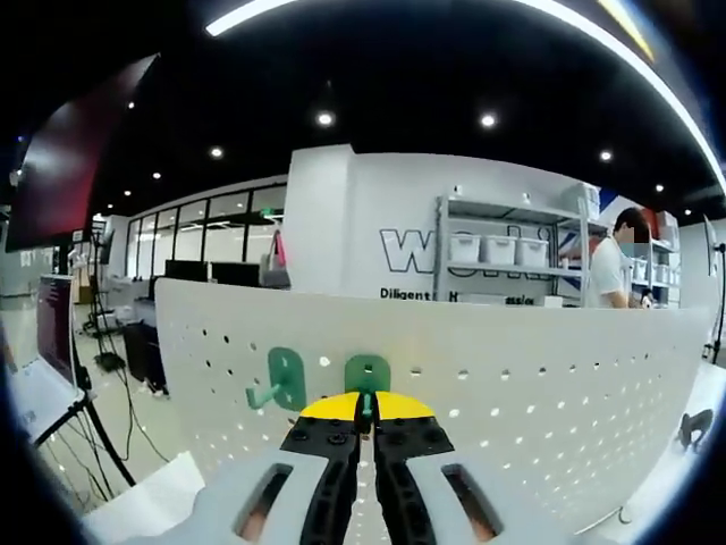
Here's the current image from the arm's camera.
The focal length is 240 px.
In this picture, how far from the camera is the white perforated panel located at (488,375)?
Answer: That's 11.3 centimeters.
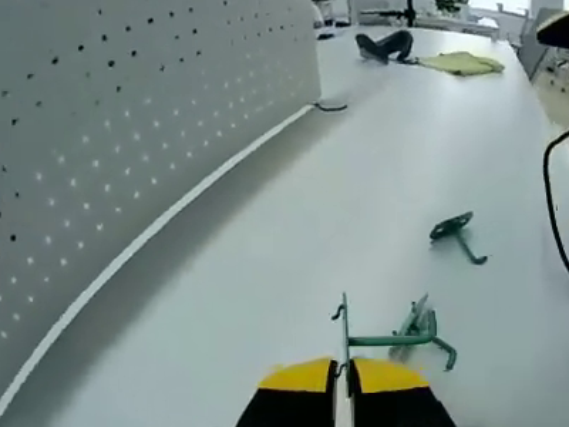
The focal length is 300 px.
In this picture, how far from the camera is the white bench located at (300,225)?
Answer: That's 27.9 centimeters.
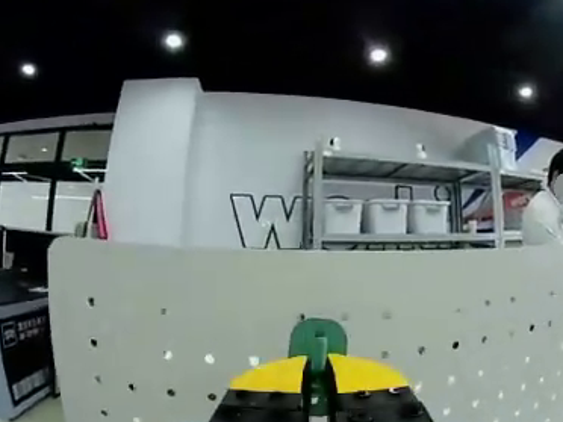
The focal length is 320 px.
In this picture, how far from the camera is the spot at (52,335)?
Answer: That's 16.3 centimeters.
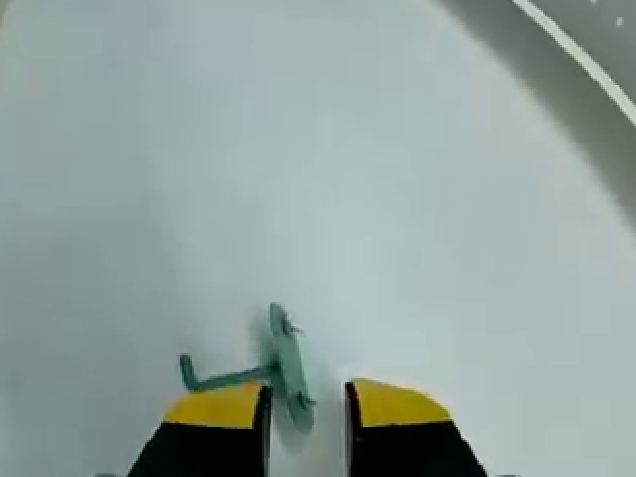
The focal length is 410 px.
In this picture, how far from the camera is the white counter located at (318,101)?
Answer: That's 20.5 centimeters.
